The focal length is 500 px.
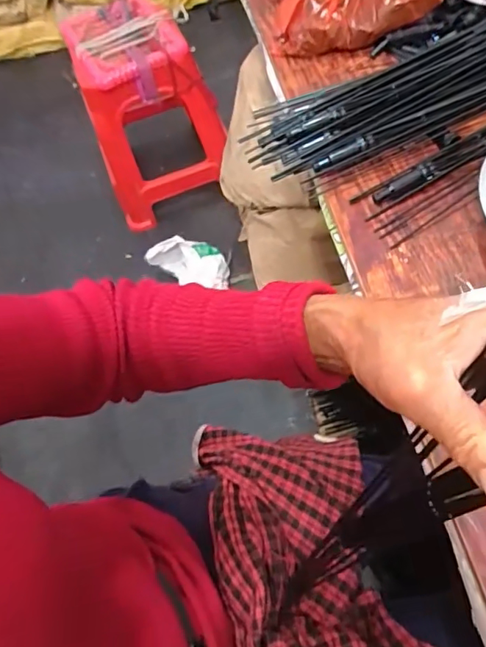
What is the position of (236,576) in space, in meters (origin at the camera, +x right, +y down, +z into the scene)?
(-0.005, 0.245, 0.514)

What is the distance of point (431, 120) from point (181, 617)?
0.575 meters

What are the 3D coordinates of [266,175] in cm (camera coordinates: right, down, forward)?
(5.0, -31.0, 101.4)

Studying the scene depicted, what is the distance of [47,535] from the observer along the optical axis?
0.928 feet

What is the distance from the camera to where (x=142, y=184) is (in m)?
1.477

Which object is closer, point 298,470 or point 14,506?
point 14,506

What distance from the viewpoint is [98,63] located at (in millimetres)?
1237

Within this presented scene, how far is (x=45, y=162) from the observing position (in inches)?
73.33

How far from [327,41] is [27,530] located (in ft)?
2.215

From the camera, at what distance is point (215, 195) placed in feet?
5.303

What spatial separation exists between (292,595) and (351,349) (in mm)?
391

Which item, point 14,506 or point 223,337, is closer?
point 14,506

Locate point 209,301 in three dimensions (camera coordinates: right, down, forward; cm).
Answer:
(-2.2, -1.6, 33.8)

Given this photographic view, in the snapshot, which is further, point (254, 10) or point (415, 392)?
point (254, 10)

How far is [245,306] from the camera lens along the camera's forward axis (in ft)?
1.029

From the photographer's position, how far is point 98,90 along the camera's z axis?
1.220 meters

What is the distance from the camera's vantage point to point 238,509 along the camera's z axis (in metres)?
0.556

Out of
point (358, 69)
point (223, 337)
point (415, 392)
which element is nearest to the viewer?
point (415, 392)

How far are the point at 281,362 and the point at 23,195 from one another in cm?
186.1

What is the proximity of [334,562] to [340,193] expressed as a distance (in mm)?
402

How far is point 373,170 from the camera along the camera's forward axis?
22.62 inches

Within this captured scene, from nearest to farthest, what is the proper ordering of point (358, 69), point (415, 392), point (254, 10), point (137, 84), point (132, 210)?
point (415, 392) < point (358, 69) < point (254, 10) < point (137, 84) < point (132, 210)

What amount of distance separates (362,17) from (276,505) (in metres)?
0.643
